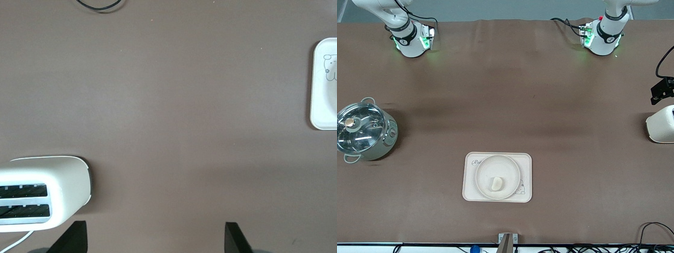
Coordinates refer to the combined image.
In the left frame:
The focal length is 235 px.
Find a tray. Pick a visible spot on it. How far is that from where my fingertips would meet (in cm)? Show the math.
Where the fingertips would meet: at (155, 236), depth ≈ 16.4 cm
Tray: at (325, 90), depth ≈ 57.4 cm
Forward = object depth − fingertip depth = 57.4 − 16.4 = 41.0 cm
Right of the fingertips ≈ 39.5 cm
Down from the fingertips ≈ -20.4 cm
Distance = √(forward² + right² + down²) = √(41.0² + 39.5² + (-20.4)²) = 60.5 cm
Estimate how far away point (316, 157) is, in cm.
59.8
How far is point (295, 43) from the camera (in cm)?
56.6
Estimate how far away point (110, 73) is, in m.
0.58
